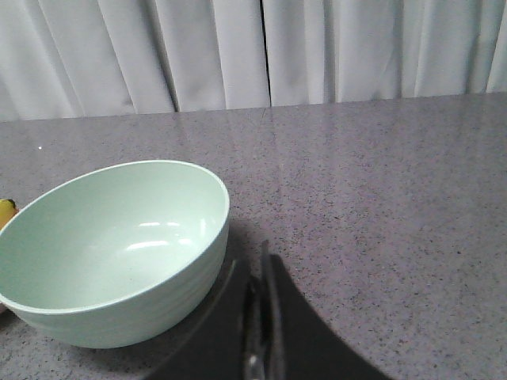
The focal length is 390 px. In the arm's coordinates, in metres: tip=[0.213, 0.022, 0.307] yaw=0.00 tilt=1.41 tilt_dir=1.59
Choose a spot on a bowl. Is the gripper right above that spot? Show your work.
Bowl: at (112, 256)
Going straight down, the gripper lands: below the image
Error right in the image ≈ -0.176 m
Error up in the image ≈ 0.232 m
Image right, in the arm's axes = (cos(yaw), sin(yaw)) = (cos(0.00), sin(0.00)) = (1.000, 0.000)
Image up, in the arm's axes = (-sin(yaw), cos(yaw)) = (0.000, 1.000)
Move = error right × image right + error up × image up = -0.176 × (1.000, 0.000) + 0.232 × (0.000, 1.000) = (-0.176, 0.232) m
Goal = tip + move = (0.213, 0.022) + (-0.176, 0.232) = (0.037, 0.254) m
Distance to move = √((-0.176)² + 0.232²) = 0.291 m
Lined up (within 0.02 m)? 0.291 ≥ 0.02, so no
